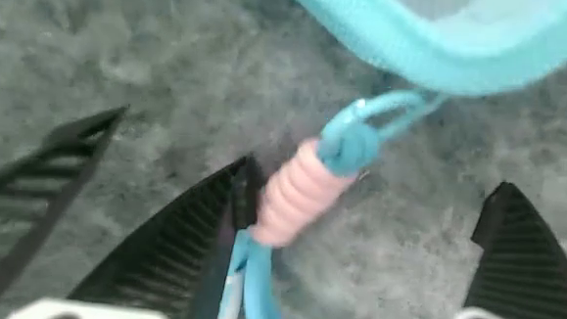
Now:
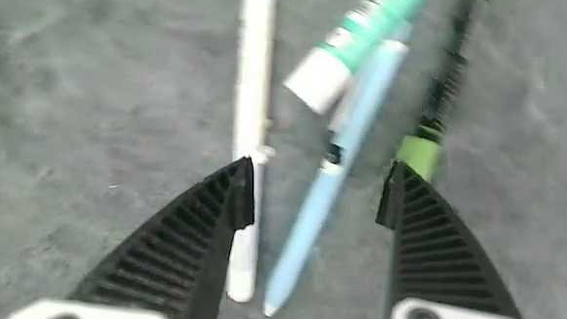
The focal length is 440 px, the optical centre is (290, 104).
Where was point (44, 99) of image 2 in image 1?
[346, 285]
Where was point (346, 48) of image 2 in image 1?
out of view
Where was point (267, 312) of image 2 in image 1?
out of view
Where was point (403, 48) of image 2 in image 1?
out of view
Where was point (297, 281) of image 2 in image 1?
out of view
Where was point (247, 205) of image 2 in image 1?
on the gripper
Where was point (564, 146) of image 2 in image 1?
out of view
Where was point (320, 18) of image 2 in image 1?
out of view
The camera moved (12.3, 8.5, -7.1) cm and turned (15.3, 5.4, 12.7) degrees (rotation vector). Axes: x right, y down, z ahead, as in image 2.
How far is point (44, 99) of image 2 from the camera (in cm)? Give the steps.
In image 1: (346, 285)
Lens distortion: small
With the camera's turn undone = (346, 285) rotated by (-15.3, -5.4, -12.7) degrees = (368, 423)
Disparity in x = 368 − 44 = 324 px
Pixels from centre = 368 − 290 = 78 px
Depth = (focal length × move right − pixels from centre × move ahead) / disparity = (440 × 12.3 − 78 × (-7.1)) / 324 = (5412 − (-553.8)) / 324 = 5965.8 / 324 = 18.4 cm
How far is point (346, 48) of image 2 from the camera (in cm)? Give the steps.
In image 1: out of view, so can't triangulate
Depth by eye ≈ 18.3 cm
